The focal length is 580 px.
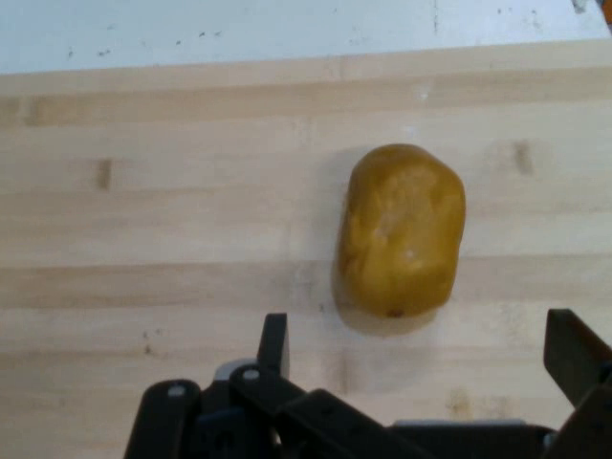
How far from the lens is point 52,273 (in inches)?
13.28

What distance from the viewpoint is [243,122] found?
0.365 meters

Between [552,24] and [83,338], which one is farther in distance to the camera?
[552,24]

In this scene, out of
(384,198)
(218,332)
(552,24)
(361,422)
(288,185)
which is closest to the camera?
(361,422)

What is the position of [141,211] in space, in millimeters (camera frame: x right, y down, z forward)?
(-99, -10, 347)

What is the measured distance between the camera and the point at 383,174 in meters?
0.280

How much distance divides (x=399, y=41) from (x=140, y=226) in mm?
210

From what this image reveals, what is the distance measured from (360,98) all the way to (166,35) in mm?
157

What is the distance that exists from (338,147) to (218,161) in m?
0.074

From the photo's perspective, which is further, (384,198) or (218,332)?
(218,332)

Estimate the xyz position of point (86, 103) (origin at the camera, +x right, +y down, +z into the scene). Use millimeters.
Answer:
(-144, -82, 383)

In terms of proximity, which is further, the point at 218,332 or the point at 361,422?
the point at 218,332

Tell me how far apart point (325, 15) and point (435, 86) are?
0.104 metres

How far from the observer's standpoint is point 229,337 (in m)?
0.312

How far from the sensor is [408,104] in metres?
0.355

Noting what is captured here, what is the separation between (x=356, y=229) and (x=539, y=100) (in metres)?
0.155

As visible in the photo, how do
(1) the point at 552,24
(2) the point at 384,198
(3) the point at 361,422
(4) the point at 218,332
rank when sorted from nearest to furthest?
(3) the point at 361,422 → (2) the point at 384,198 → (4) the point at 218,332 → (1) the point at 552,24

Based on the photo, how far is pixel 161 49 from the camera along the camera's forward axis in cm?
41.6

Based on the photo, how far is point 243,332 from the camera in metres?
0.312

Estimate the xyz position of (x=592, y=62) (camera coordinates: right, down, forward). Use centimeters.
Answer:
(17.2, -10.0, 35.2)

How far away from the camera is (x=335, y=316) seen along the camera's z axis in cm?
31.0

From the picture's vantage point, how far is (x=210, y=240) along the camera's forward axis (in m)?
0.335

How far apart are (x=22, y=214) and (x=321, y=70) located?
206 millimetres
